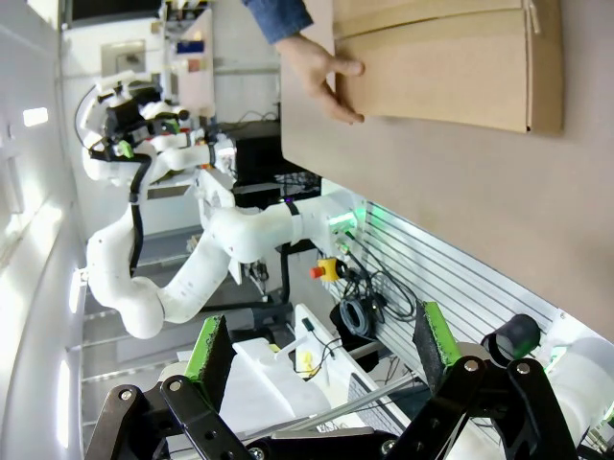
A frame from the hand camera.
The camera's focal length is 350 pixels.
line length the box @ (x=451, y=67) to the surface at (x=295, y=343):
41 in.
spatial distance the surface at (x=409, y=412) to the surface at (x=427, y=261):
16 in.
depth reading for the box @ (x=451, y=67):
13 in.
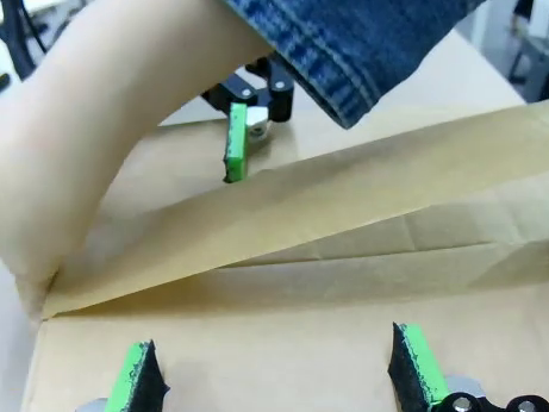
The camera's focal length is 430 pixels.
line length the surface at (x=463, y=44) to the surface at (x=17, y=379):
28 in.
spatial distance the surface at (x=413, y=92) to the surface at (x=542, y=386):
17 in.
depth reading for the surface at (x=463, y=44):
24 in.
